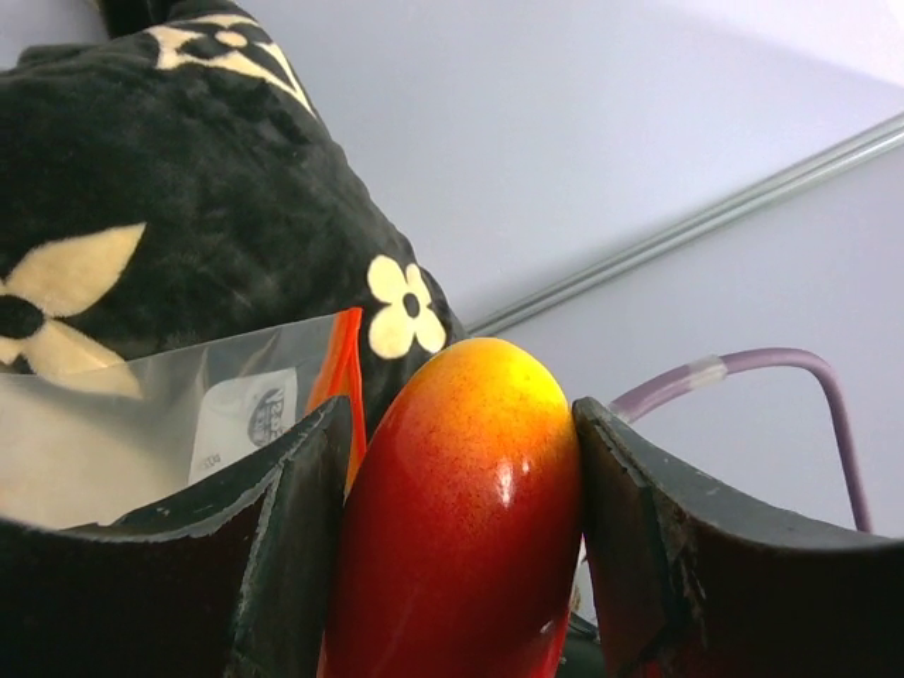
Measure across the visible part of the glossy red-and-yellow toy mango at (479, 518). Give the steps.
Physical size: about 4.9 cm
Endpoints: (350, 499), (580, 534)
Size in pixels = sqrt((580 - 350)^2 + (534 - 499)^2) = 233 px
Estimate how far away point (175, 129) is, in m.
0.330
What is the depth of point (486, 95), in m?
0.631
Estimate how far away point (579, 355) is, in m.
0.923
